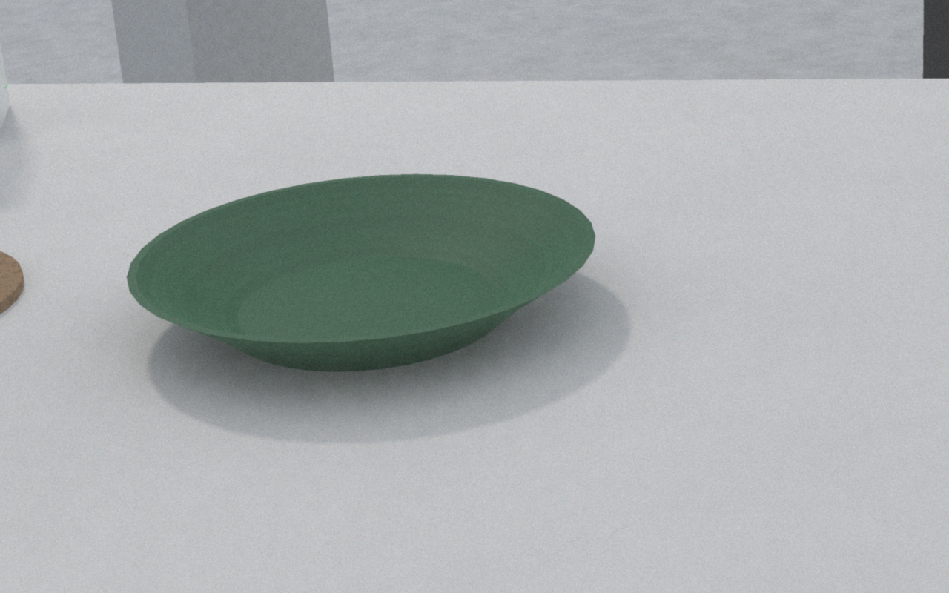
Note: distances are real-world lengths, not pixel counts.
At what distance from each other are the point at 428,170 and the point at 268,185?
2.55 inches

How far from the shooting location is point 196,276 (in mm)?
689

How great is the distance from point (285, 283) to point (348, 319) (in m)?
0.044

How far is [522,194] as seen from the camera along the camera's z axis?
0.715 metres

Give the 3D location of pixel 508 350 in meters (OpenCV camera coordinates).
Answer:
(0.011, 0.017, 0.644)

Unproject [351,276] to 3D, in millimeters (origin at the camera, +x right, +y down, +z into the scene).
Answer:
(-43, -7, 704)

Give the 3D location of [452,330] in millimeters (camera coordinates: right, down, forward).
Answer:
(-7, 10, 612)

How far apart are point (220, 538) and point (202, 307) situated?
146 mm

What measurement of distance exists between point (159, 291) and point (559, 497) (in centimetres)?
17.9

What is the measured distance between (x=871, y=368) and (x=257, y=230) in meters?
0.230

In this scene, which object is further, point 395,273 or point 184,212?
point 184,212

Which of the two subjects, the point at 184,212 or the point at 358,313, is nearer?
the point at 358,313

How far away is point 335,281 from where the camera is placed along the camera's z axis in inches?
27.57

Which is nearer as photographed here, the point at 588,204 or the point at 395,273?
the point at 395,273

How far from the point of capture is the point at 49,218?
2.620 ft

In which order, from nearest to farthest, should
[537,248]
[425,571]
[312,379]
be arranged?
[425,571] < [312,379] < [537,248]

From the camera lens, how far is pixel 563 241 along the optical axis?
0.679 meters

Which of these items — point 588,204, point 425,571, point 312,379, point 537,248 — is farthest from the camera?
point 588,204

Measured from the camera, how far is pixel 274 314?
67.6 centimetres

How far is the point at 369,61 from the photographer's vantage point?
4334mm

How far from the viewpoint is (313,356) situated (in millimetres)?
623

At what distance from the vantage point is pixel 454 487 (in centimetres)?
55.8

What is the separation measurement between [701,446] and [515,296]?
0.376 feet
